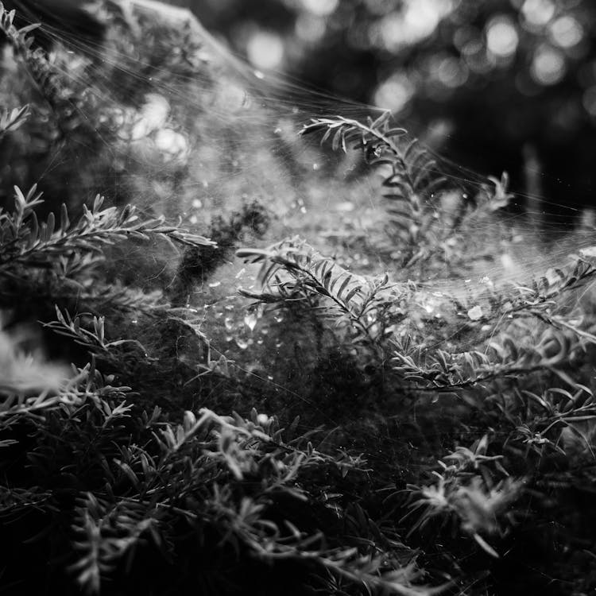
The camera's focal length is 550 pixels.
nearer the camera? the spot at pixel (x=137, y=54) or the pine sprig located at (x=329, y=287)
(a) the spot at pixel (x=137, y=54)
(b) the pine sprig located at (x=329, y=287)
b
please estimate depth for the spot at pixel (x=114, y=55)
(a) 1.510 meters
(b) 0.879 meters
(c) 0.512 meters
c
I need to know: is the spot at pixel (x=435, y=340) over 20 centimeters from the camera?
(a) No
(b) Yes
b
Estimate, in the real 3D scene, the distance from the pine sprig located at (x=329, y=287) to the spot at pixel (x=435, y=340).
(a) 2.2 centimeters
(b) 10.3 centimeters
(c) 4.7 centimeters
b
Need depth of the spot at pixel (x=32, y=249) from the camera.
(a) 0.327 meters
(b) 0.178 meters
a
